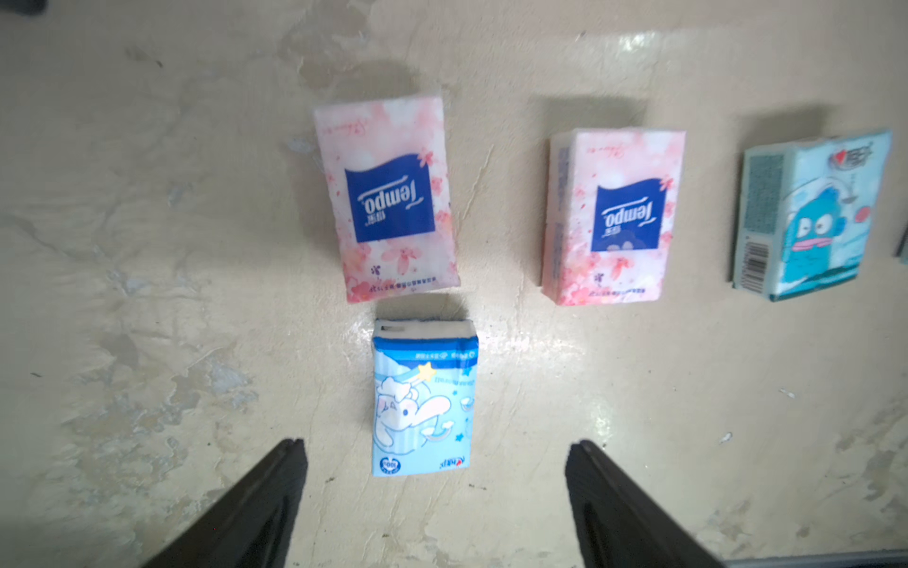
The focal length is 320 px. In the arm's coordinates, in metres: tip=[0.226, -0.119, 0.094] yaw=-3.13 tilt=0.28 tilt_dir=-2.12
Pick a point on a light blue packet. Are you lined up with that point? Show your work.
Light blue packet: pixel (423, 397)
Going straight down, the gripper lands at: (422, 364)
Offset right in the image ≈ 0.000 m
Offset up in the image ≈ -0.016 m
Image right, in the arm's axes = (cos(yaw), sin(yaw)) = (cos(-3.13), sin(-3.13)) = (-1.000, -0.012)
Image up, in the arm's axes = (-sin(yaw), cos(yaw)) = (0.012, -1.000)
Move = offset right * image right + offset up * image up = 0.000 * (-1.000, -0.012) + (-0.016) * (0.012, -1.000) = (0.000, 0.016) m
New position = tip + move = (0.226, -0.119) + (0.000, 0.016) = (0.226, -0.103) m
Length of the move = sqrt(0.000^2 + 0.016^2) = 0.016 m
Lined up (within 0.02 m)? 0.016 < 0.02, so yes
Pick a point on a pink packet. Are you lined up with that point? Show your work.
Pink packet: pixel (390, 197)
Going straight down, the gripper lands at: (422, 364)
Offset right in the image ≈ -0.012 m
Offset up in the image ≈ 0.069 m
Image right, in the arm's axes = (cos(yaw), sin(yaw)) = (cos(-3.13), sin(-3.13)) = (-1.000, -0.012)
Image up, in the arm's axes = (-sin(yaw), cos(yaw)) = (0.012, -1.000)
Move = offset right * image right + offset up * image up = -0.012 * (-1.000, -0.012) + 0.069 * (0.012, -1.000) = (0.013, -0.069) m
New position = tip + move = (0.226, -0.119) + (0.013, -0.069) = (0.239, -0.188) m
Length of the move = sqrt(0.013^2 + (-0.069)^2) = 0.070 m
Lined up (within 0.02 m)? 0.070 >= 0.02, so no
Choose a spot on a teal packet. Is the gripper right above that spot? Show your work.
Teal packet: pixel (810, 212)
Going straight down, the gripper lands at: (422, 364)
Offset right in the image ≈ 0.183 m
Offset up in the image ≈ 0.063 m
Image right, in the arm's axes = (cos(yaw), sin(yaw)) = (cos(-3.13), sin(-3.13)) = (-1.000, -0.012)
Image up, in the arm's axes = (-sin(yaw), cos(yaw)) = (0.012, -1.000)
Move = offset right * image right + offset up * image up = 0.183 * (-1.000, -0.012) + 0.063 * (0.012, -1.000) = (-0.182, -0.065) m
New position = tip + move = (0.226, -0.119) + (-0.182, -0.065) = (0.044, -0.184) m
Length of the move = sqrt((-0.182)^2 + (-0.065)^2) = 0.193 m
Lined up (within 0.02 m)? 0.193 >= 0.02, so no
